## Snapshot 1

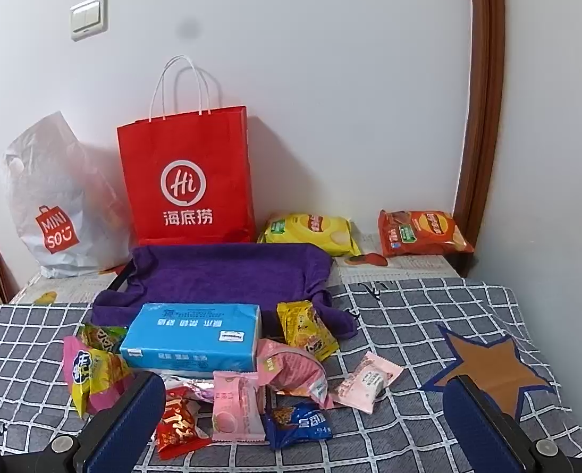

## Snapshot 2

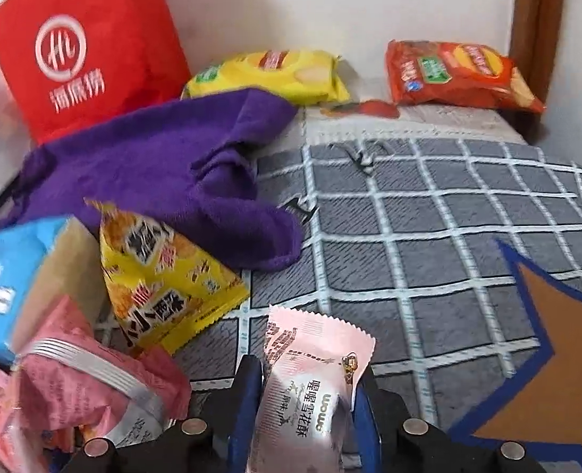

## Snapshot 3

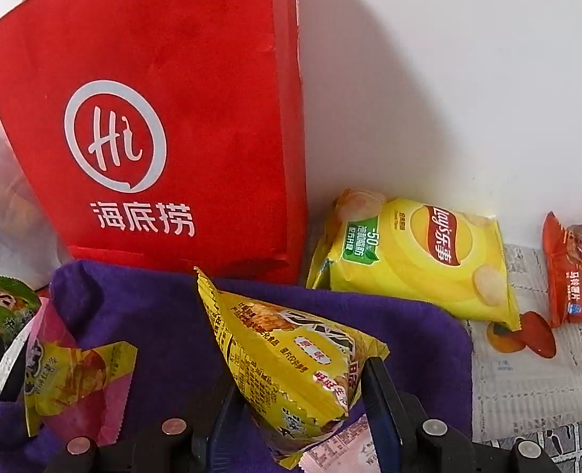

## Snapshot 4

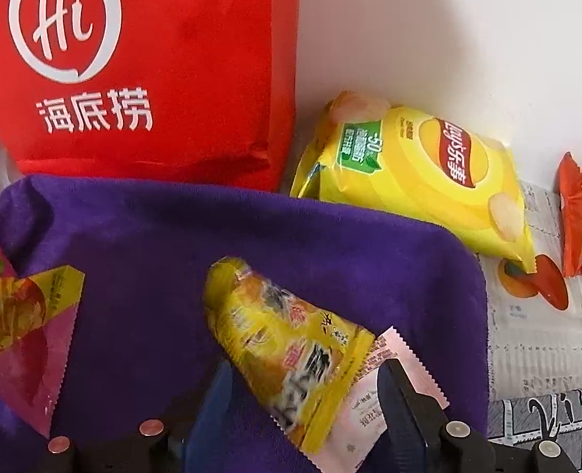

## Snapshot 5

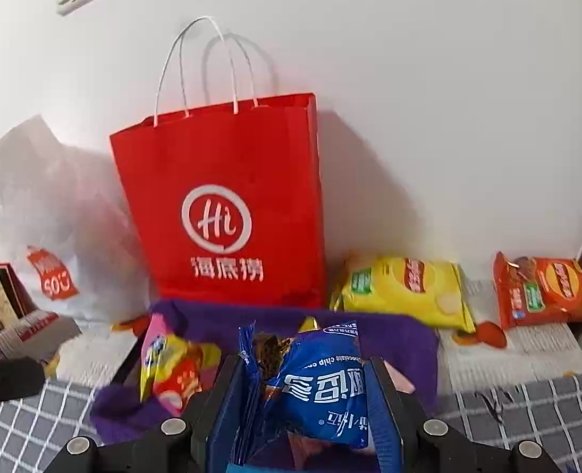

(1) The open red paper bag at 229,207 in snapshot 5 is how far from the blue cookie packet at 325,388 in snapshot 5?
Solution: 0.269 meters
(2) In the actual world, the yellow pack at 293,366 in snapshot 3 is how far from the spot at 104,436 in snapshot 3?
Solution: 0.179 meters
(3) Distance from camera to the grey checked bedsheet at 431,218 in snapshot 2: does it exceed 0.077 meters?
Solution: Yes
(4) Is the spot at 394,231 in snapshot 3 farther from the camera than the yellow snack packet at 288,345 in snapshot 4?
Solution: Yes
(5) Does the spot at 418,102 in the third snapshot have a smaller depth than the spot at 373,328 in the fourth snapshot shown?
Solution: No
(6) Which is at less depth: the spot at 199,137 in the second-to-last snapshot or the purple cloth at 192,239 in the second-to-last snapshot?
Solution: The spot at 199,137 in the second-to-last snapshot
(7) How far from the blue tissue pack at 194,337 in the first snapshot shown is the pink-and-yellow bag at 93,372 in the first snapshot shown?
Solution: 0.118 meters
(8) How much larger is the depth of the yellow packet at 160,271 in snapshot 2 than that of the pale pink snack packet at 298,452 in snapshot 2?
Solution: 0.052 meters
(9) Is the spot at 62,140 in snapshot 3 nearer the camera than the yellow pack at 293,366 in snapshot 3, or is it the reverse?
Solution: The yellow pack at 293,366 in snapshot 3
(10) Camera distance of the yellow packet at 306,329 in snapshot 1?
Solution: 0.348 meters
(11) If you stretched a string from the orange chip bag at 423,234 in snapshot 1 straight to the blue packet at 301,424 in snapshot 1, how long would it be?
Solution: 0.471 meters
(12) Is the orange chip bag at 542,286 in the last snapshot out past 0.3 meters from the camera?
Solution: Yes
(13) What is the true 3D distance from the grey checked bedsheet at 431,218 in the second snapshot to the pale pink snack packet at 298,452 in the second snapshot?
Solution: 0.157 meters
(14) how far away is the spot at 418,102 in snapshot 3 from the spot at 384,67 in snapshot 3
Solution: 0.041 meters
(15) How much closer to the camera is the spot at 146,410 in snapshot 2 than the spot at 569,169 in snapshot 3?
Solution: 0.141 meters
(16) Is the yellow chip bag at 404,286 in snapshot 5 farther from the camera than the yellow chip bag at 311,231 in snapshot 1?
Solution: No
